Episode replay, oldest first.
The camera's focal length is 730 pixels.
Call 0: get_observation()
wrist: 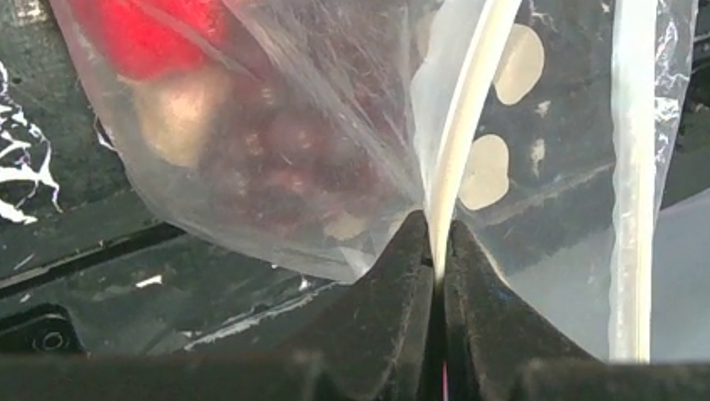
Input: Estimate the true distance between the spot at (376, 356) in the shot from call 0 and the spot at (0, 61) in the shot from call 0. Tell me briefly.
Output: About 26.7cm, straight-line.
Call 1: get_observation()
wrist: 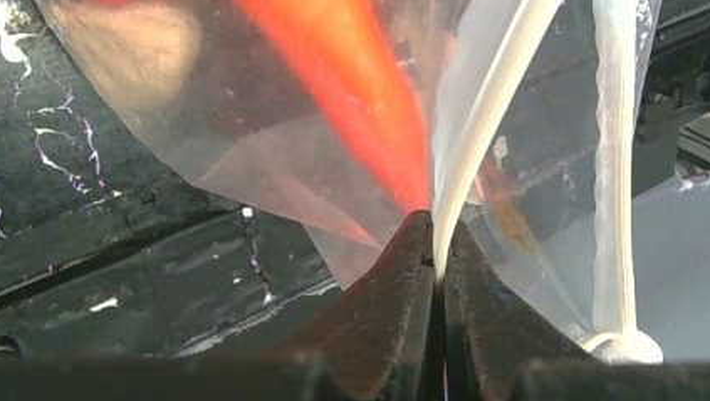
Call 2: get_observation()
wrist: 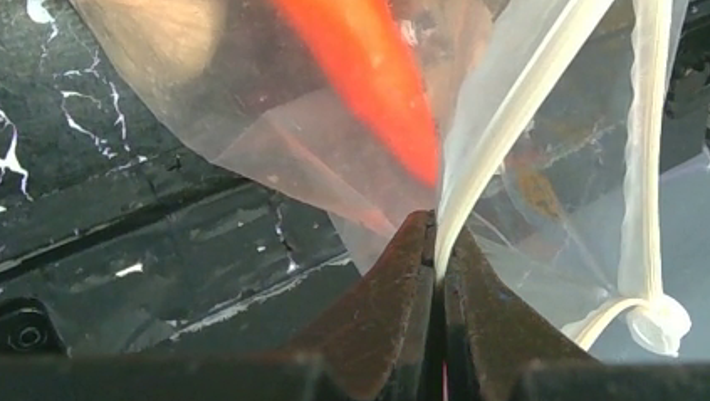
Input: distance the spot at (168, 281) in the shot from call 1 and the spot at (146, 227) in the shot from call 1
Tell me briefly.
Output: I get 3.2cm.
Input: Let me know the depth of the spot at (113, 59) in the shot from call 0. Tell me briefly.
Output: Looks like 30.2cm.
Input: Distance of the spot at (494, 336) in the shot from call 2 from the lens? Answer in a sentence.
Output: The camera is 8.5cm from the spot at (494, 336) in the shot from call 2.
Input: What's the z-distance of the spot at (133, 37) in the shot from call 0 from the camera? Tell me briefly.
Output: Looks like 29.8cm.
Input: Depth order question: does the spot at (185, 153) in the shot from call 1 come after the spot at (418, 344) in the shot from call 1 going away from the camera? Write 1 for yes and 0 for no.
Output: 1
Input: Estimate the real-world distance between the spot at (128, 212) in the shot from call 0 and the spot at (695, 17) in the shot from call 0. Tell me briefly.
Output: Close to 38.0cm.
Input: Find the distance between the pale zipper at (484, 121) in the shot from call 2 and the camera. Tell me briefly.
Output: 10.9cm from the camera.
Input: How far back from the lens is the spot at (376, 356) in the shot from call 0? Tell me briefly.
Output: Maybe 8.0cm.
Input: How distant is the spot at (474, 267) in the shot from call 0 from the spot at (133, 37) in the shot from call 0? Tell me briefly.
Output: approx 22.8cm
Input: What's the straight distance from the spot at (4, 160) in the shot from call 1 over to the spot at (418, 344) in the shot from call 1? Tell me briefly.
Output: Somewhere around 26.3cm.
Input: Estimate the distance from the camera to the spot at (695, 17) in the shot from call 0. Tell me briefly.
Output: Its depth is about 46.7cm.
